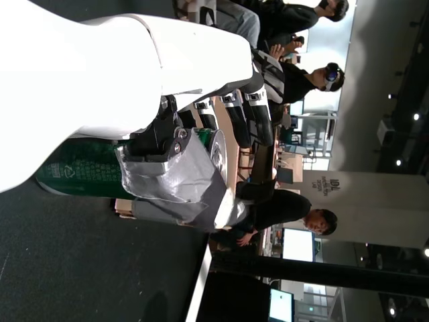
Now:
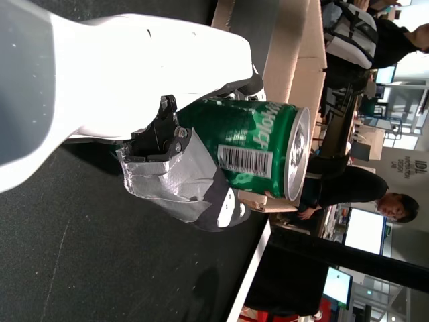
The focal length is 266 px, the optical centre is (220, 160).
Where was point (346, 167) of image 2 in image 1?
[275, 190]
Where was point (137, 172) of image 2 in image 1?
moved
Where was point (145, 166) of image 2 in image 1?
moved
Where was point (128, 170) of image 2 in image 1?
moved
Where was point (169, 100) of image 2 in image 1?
on the gripper
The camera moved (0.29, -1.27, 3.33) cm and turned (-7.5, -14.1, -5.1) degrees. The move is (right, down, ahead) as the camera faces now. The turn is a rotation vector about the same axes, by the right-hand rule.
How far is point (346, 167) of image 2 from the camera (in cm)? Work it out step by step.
Same point in image 1: (275, 190)
Lens distortion: small
Corrected for the turn = (275, 190) rotated by (7.5, 14.1, 5.1) degrees = (346, 164)
Disparity in y = 164 - 167 = -3 px, too small to triangulate
Depth ≈ 160.4 cm
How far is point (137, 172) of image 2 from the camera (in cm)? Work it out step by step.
Same point in image 1: it moved, so can't triangulate
Depth ≈ 11.1 cm
